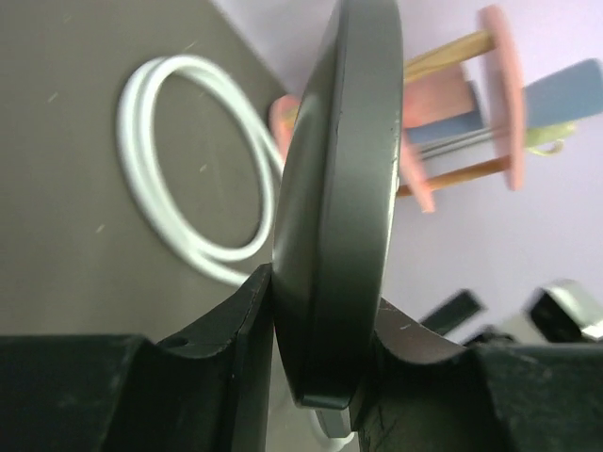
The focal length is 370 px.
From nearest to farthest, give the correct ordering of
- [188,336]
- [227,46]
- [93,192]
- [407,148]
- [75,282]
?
[188,336] < [75,282] < [93,192] < [227,46] < [407,148]

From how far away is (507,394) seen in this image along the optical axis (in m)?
0.03

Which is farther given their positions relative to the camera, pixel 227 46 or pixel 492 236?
pixel 492 236

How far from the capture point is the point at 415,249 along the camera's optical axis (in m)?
0.93

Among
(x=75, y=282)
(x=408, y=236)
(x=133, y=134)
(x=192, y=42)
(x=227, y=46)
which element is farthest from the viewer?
(x=408, y=236)

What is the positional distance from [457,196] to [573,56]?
364mm

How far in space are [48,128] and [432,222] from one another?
0.83 metres

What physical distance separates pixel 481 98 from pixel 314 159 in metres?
0.76

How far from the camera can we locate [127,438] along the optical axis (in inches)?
1.28

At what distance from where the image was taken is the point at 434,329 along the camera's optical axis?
288mm

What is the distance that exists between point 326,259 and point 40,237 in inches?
10.06

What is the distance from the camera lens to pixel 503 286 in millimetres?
803

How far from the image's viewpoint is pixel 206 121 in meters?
0.46

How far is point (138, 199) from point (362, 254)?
30.0cm

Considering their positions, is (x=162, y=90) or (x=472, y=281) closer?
(x=162, y=90)

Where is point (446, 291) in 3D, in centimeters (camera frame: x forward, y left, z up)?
(85.6, -32.6, -15.1)

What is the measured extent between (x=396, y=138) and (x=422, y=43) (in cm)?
73.6

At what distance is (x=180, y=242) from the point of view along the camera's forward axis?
0.35 meters

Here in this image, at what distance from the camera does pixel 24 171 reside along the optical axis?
0.25 m

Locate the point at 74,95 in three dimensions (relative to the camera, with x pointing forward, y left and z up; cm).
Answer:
(29.8, 19.0, 10.8)

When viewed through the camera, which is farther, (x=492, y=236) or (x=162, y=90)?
(x=492, y=236)

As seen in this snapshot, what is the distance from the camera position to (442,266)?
87.9 cm

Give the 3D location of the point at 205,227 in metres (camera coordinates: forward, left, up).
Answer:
(0.406, 0.111, -0.001)
